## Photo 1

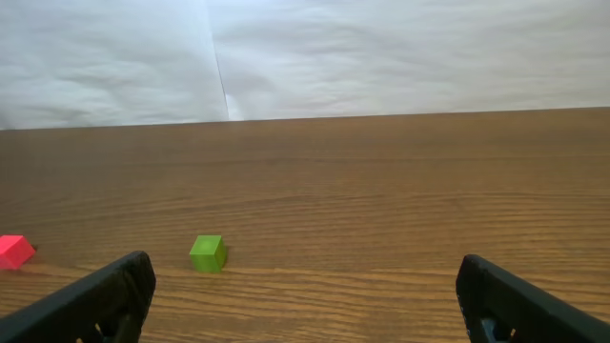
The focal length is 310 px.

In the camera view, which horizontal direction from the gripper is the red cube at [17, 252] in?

left

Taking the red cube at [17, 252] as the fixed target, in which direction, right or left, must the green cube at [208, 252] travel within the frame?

left

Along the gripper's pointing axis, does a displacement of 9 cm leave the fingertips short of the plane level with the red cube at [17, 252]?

yes

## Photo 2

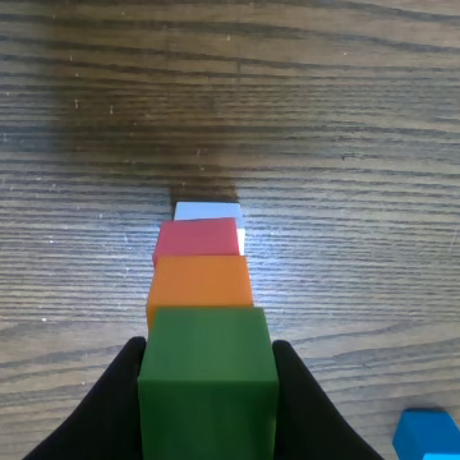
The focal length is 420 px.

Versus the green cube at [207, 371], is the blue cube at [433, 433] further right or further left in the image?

right

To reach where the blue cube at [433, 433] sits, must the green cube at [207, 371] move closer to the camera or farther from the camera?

farther

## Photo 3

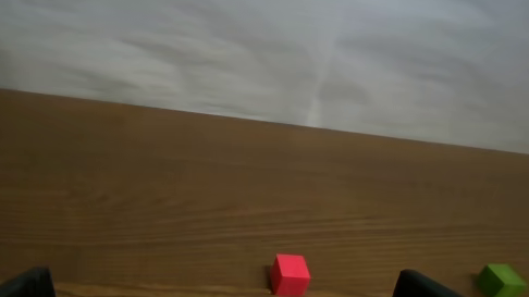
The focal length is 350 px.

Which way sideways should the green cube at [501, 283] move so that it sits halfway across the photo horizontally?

left

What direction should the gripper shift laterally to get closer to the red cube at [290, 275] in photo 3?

right

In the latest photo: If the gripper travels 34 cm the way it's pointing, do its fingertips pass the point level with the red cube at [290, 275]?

yes

